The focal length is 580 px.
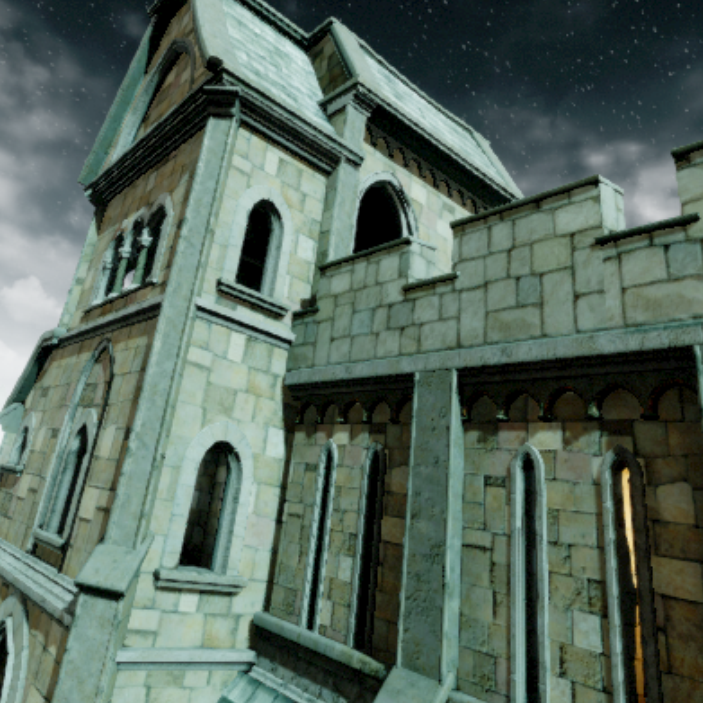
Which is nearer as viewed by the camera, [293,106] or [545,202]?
[545,202]

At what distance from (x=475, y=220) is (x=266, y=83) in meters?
5.54

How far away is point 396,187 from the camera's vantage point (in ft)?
42.9

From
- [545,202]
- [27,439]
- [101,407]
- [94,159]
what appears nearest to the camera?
[545,202]

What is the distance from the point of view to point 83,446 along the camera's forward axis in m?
10.5

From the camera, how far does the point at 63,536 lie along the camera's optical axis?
946 centimetres

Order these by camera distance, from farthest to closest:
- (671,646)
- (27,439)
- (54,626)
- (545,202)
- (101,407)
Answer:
1. (27,439)
2. (101,407)
3. (54,626)
4. (545,202)
5. (671,646)

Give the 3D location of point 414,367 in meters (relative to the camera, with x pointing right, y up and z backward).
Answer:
(0.80, -0.17, -8.11)

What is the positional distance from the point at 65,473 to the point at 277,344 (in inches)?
181

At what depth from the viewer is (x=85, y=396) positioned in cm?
1080

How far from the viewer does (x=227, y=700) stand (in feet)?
28.5

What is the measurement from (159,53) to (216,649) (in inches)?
508

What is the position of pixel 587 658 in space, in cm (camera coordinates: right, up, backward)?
(208, -274, -614)

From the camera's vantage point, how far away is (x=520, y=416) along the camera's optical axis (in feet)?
23.5

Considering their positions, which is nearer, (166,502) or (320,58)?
(166,502)

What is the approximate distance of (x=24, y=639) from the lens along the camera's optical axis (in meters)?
8.64

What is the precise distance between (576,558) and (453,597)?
4.76 feet

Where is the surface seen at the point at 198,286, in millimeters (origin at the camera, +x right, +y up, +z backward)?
(-2469, 1051, -8924)

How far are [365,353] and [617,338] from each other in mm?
3565

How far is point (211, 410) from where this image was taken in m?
9.07

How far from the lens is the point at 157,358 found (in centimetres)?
851

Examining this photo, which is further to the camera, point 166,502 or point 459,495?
point 166,502

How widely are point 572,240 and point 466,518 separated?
347cm
